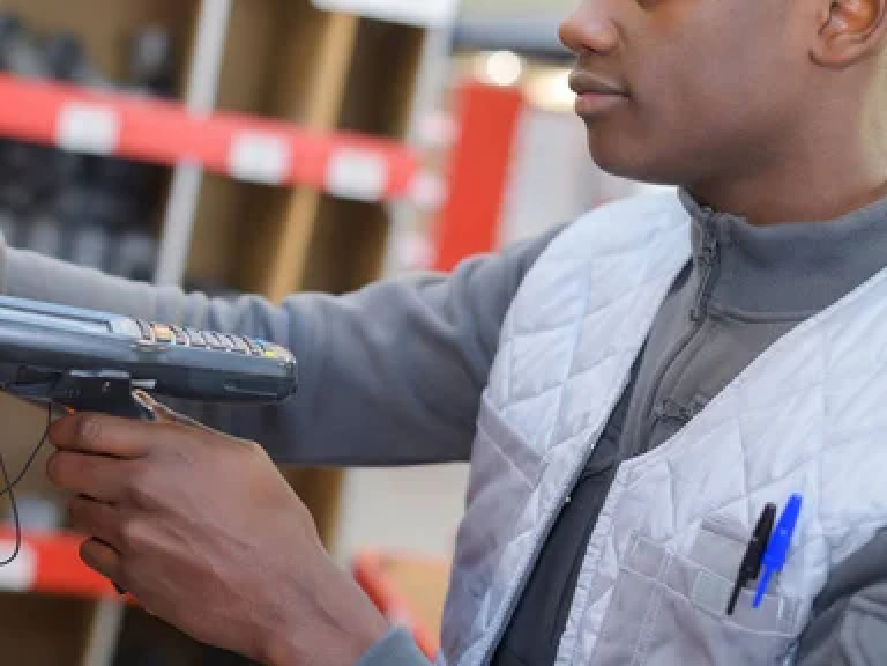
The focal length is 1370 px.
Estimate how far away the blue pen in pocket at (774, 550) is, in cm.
108.8
